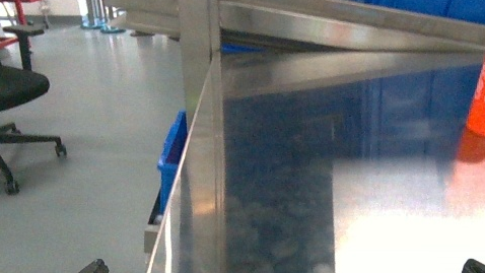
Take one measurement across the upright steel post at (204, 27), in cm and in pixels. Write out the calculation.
Real size: about 6.4 cm
Endpoints: (180, 29), (219, 26)
Apparent size = sqrt((219 - 180)^2 + (29 - 26)^2) = 39 px
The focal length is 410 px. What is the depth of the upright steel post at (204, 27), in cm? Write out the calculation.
Distance = focal length * real size / apparent size = 410 * 6.4 / 39 = 67.3 cm
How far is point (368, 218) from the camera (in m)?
0.283
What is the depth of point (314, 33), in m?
0.689
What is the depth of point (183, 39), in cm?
67.1
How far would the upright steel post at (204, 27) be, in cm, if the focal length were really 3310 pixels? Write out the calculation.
Distance = focal length * real size / apparent size = 3310 * 6.4 / 39 = 543.2 cm
